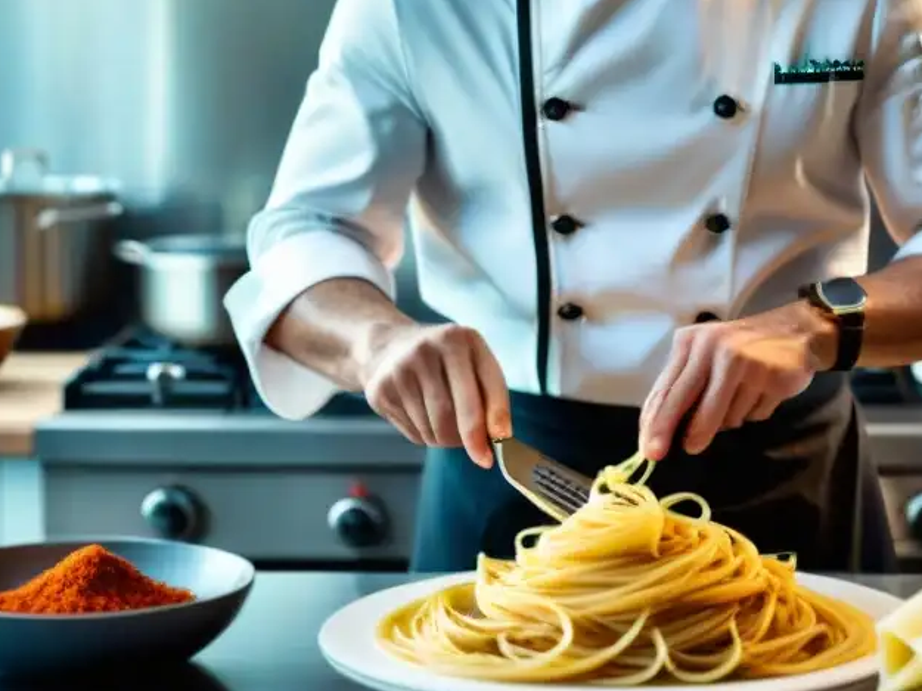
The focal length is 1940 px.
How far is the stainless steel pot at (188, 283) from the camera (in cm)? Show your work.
Opposite edges: (115, 256), (246, 256)
Physical size ~ 22.3 cm
Apparent size = 246 - 115 = 131 px
Depth = focal length * physical size / apparent size = 1940 * 22.3 / 131 = 330.2 cm
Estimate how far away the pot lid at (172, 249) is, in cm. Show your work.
Opposite edges: (113, 251), (245, 247)
Physical size ~ 23.3 cm
Apparent size = sqrt((245 - 113)**2 + (251 - 247)**2) = 132 px
Depth = focal length * physical size / apparent size = 1940 * 23.3 / 132 = 342.4 cm
